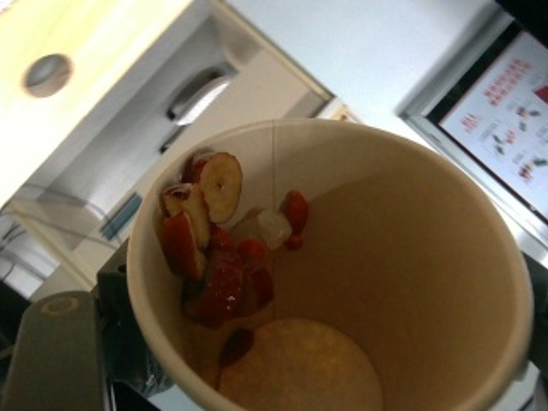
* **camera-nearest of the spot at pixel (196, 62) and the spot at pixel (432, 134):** the spot at pixel (432, 134)
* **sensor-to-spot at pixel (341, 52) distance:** 4.7 feet
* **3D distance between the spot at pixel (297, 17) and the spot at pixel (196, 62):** 1.9 feet
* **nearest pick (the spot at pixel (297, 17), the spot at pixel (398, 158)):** the spot at pixel (398, 158)
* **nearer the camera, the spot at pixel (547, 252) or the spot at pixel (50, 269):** the spot at pixel (547, 252)
